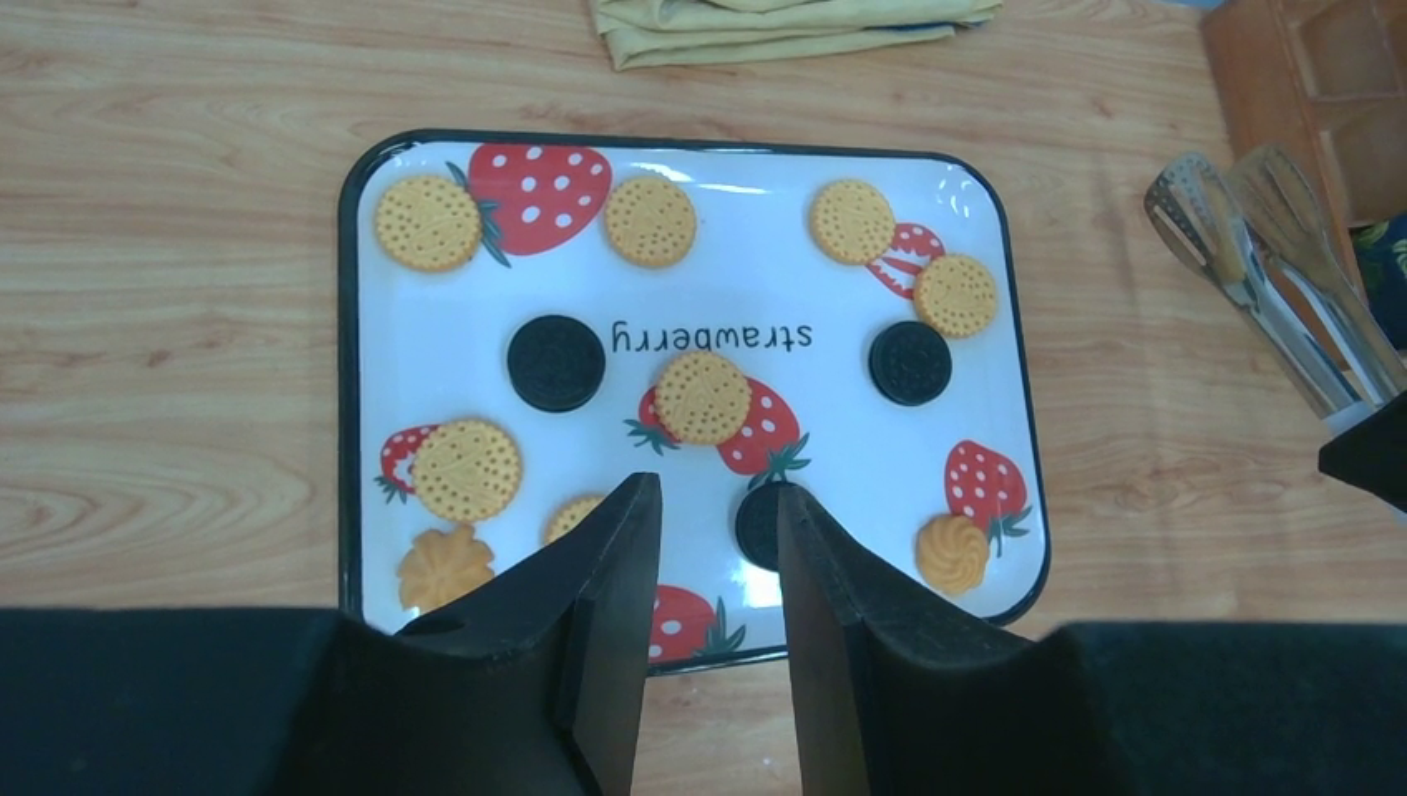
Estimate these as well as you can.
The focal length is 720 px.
The black cookie @ (555,349) stays put; if you carried the golden swirl cookie @ (954,548) there, would you move it right or left across the image? Answer: Left.
Compared to the black cookie @ (555,349), is the golden swirl cookie @ (954,548) down or up on screen? Answer: Down.
Hey, the place where the strawberry tray @ (754,299) is: how would the black cookie @ (555,349) have to move to get there, in the camera's left/right, up/down and forward/back? (in centimetres) Answer: 9.9 cm to the right, 2.9 cm up, 3.3 cm forward.
I'm curious, is the black cookie @ (555,349) wider than 10 cm? (yes/no) Answer: No.
